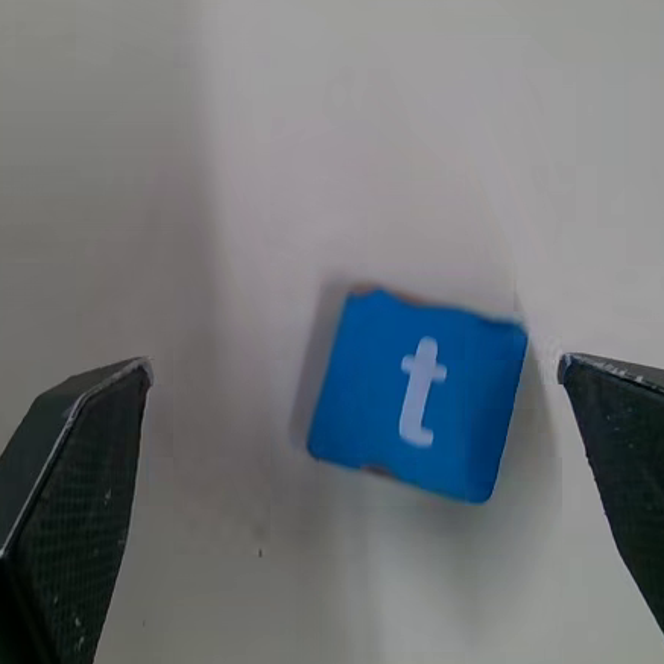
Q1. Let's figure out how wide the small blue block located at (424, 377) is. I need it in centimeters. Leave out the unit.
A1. 3.2

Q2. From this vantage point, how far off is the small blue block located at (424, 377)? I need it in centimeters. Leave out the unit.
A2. 10.3

